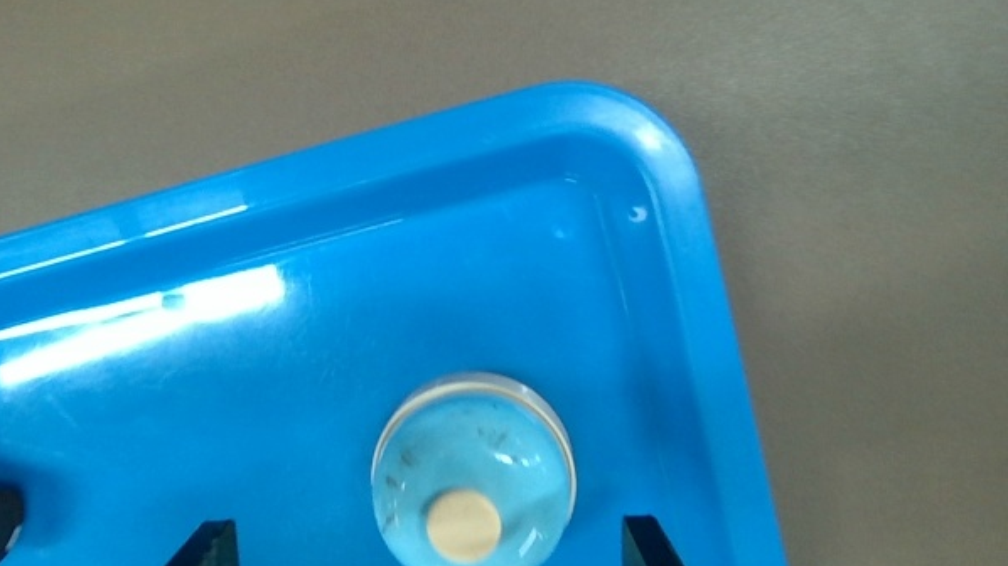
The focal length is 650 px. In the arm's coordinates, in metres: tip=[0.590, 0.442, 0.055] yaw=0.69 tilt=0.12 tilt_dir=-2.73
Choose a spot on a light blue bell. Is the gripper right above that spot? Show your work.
Light blue bell: pixel (471, 482)
Where the gripper would land: (437, 509)
Error right in the picture ≈ 0.009 m
Error up in the picture ≈ 0.006 m
Picture right, in the arm's axes = (cos(yaw), sin(yaw)) = (cos(0.69), sin(0.69)) = (0.771, 0.637)
Picture up, in the arm's axes = (-sin(yaw), cos(yaw)) = (-0.637, 0.771)
Move = error right × picture right + error up × picture up = 0.009 × (0.771, 0.637) + 0.006 × (-0.637, 0.771) = (0.003, 0.010) m
Target = tip + move = (0.590, 0.442) + (0.003, 0.010) = (0.593, 0.452) m
Length of the move = √(0.003² + 0.010²) = 0.010 m
Lined up (within 0.02 m)? 0.010 < 0.02, so yes
